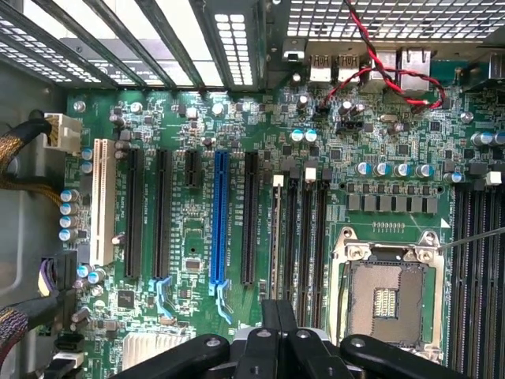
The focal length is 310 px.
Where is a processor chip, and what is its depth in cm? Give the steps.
Pixel: (384, 308)
Edges: (348, 301), (422, 305)
Size in pixels = sqrt((422 - 348)^2 + (305 - 301)^2) = 74 px
Real size: about 5.0 cm
Distance from the camera = focal length * real size / size in pixels = 310 * 5.0 / 74 = 20.9 cm
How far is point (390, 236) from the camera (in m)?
0.213
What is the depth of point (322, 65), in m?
0.199
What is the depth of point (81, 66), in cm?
18.4
